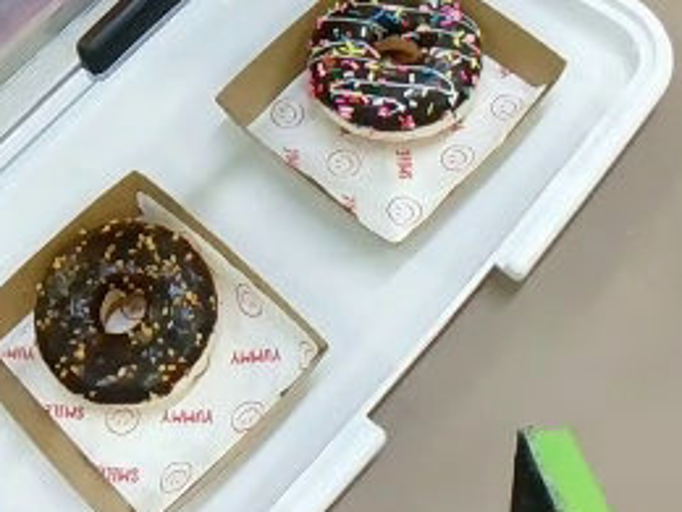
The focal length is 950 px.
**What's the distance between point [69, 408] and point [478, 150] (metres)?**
Somewhere around 0.245 metres.

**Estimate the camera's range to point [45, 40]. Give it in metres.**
Somewhere near 0.325 metres.

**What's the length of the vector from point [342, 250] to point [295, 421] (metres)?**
Straight line: 0.090 metres.

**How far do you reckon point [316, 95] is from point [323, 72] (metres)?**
They're about 0.013 metres apart.

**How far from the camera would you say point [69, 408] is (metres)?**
I'd estimate 0.449 metres.

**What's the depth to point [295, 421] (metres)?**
Somewhere near 0.451 metres.

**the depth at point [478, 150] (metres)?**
I'd estimate 0.490 metres.

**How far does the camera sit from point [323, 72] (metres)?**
Close to 0.492 metres.

